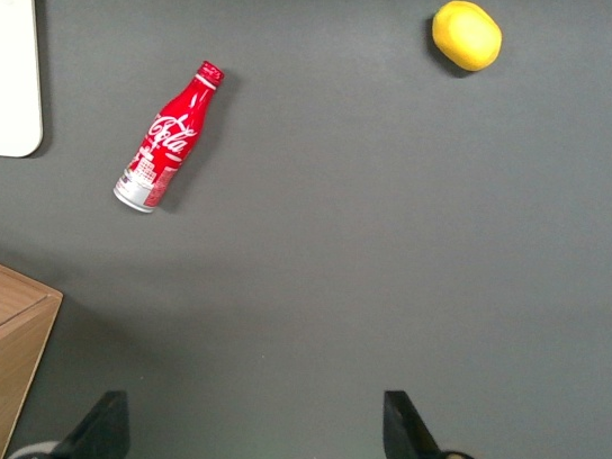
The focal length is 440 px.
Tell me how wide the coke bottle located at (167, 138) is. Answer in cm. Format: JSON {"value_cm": 5.0}
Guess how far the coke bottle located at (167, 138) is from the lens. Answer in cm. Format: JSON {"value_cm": 48.2}
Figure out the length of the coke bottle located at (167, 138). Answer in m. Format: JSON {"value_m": 0.187}
